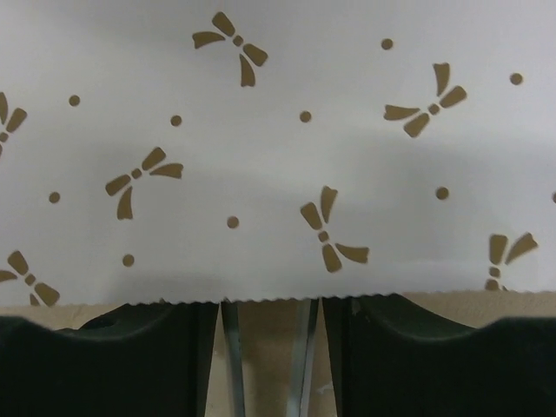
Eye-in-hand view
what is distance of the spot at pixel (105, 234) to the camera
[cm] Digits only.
10.3

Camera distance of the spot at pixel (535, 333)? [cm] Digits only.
3.4

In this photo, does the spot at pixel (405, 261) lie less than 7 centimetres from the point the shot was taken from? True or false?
false

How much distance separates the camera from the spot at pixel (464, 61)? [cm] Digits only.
10.2

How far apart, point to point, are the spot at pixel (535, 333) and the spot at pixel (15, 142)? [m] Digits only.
0.131

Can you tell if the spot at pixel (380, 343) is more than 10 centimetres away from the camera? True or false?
false

